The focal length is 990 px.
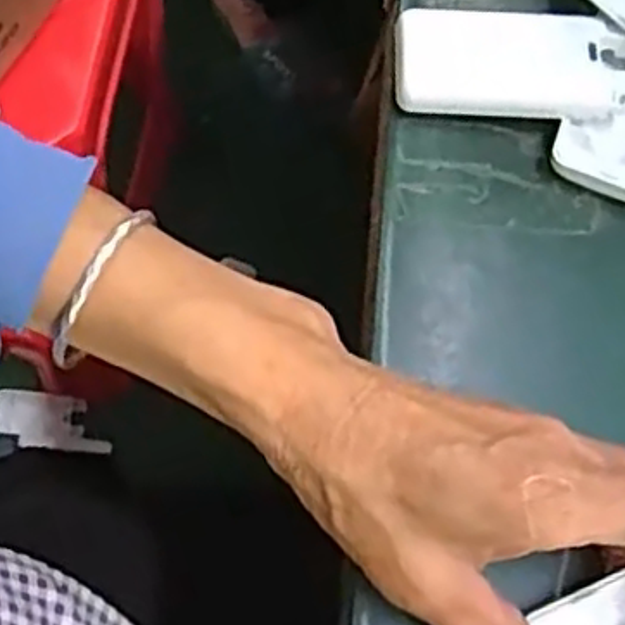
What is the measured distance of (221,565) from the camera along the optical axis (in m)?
0.786

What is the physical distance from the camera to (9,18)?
23.00 inches

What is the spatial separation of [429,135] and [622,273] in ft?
0.295

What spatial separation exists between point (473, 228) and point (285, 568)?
46.9 cm

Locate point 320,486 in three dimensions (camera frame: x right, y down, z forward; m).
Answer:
(0.002, 0.051, 0.303)

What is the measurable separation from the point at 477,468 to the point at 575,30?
19.0 centimetres

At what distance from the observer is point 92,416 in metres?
1.058

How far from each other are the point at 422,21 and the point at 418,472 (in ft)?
0.604

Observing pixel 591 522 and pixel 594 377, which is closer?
pixel 591 522

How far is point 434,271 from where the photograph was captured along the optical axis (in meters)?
0.376

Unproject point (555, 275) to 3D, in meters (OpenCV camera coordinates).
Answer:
(0.091, -0.015, 0.383)

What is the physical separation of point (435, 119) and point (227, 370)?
147mm

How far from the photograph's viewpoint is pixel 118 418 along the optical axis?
1.060 m

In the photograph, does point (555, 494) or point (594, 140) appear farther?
point (594, 140)

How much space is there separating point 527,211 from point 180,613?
50.8 centimetres

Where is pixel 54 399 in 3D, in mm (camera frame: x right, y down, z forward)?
(-270, 90, 1034)

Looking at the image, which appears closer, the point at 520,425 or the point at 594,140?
the point at 520,425

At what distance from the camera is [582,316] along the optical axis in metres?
0.380

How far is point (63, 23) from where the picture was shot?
684 millimetres

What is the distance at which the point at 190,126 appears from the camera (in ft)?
3.984

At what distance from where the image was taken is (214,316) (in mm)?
310
